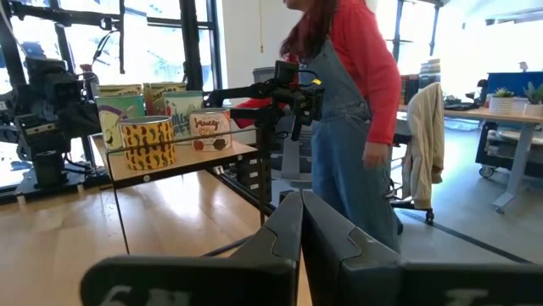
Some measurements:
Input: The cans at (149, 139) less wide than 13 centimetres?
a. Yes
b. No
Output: a
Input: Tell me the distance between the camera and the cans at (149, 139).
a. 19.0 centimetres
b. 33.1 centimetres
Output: b
